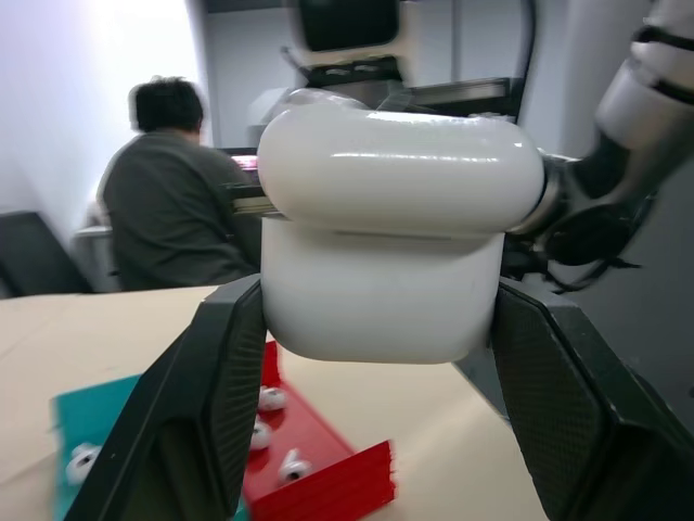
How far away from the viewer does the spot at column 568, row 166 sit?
319 millimetres.
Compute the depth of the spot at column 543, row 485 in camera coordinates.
70 millimetres.
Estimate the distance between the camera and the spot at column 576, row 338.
67 millimetres.
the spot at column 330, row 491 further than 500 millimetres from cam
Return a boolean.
False
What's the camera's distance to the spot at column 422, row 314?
85 millimetres.
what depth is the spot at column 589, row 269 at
341 millimetres.
